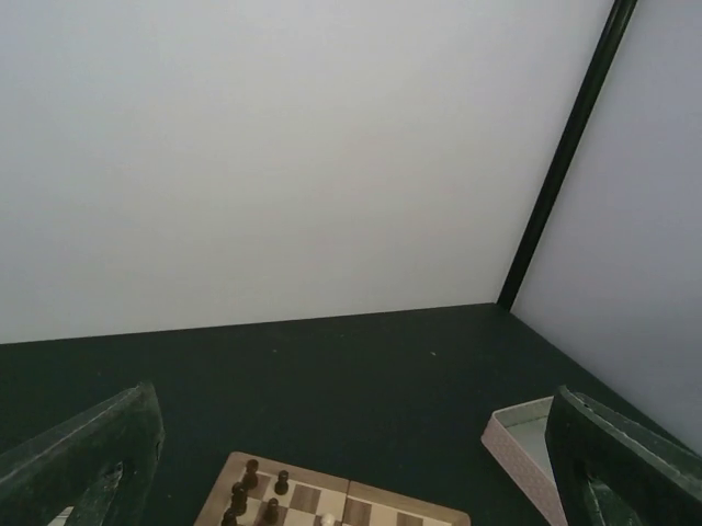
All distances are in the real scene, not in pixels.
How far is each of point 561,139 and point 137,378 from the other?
3.095 feet

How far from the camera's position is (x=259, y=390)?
639 millimetres

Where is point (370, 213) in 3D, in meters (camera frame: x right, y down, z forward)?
(0.034, -0.101, 0.822)

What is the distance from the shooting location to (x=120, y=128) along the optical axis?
0.581 m

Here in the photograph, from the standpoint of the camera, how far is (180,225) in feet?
2.230

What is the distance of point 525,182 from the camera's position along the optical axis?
3.145 ft

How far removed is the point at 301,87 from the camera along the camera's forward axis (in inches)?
25.79

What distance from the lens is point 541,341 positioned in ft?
3.085

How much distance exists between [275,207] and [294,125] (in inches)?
5.51

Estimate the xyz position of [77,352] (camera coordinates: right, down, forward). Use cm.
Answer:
(-41.1, 12.9, 63.6)

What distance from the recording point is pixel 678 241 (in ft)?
2.507

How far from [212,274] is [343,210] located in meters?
0.260

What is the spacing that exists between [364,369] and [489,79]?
1.880 ft

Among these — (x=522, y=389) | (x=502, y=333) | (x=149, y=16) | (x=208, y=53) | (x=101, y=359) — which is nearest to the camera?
(x=149, y=16)

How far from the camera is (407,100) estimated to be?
2.425 feet

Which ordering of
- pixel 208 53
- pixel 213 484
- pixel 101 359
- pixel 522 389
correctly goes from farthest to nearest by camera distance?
pixel 522 389
pixel 101 359
pixel 208 53
pixel 213 484

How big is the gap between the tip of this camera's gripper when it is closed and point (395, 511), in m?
0.454

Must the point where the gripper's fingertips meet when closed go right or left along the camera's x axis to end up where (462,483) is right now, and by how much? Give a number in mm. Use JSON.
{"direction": "right", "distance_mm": 143}

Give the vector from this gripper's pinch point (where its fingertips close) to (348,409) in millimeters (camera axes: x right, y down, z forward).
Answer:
(-7, 180, 544)

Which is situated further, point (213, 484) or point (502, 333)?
point (502, 333)

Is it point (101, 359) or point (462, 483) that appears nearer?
point (462, 483)

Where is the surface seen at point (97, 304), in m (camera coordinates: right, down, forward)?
(-0.410, 0.061, 0.684)

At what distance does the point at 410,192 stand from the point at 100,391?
612mm

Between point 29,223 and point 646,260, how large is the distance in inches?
40.77

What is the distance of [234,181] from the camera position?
682mm

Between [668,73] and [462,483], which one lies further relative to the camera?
[668,73]

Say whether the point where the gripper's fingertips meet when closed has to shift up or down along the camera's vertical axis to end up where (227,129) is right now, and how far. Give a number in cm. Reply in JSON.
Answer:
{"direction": "up", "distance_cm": 23.7}
